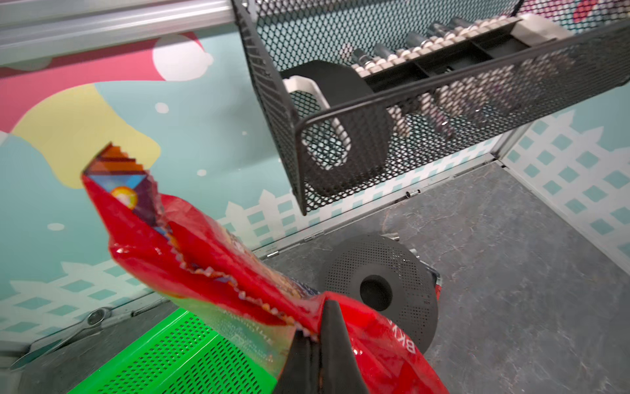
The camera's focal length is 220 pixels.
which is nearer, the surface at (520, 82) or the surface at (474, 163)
That would be the surface at (520, 82).
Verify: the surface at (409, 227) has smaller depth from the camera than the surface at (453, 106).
No
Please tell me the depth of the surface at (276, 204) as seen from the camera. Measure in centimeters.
It's roughly 42.9 cm from the lens.
